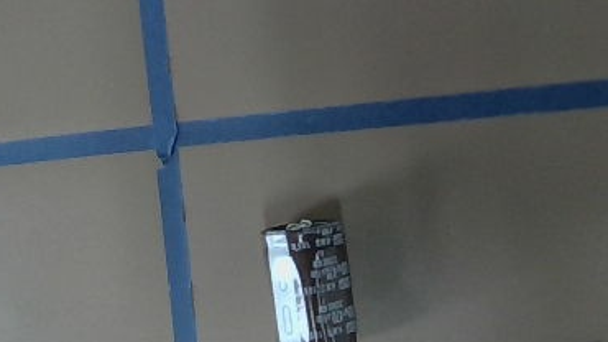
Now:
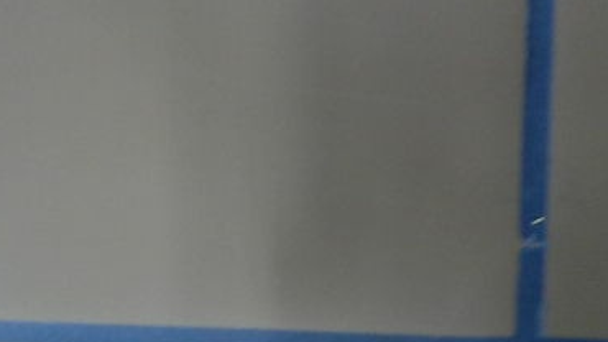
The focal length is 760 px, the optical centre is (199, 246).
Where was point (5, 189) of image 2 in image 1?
out of view
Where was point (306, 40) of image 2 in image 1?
out of view
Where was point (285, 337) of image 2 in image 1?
[561, 91]
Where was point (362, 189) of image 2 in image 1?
out of view
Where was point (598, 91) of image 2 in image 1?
out of view
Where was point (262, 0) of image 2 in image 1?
out of view
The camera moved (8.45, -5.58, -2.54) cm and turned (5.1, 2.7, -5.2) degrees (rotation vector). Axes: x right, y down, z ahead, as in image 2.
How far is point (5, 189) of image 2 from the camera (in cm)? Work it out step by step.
Match in image 1: out of view, so can't triangulate
Depth by eye ≈ 32.6 cm
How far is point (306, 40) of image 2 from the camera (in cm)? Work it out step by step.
Match in image 1: out of view, so can't triangulate
Depth by eye ≈ 29.8 cm
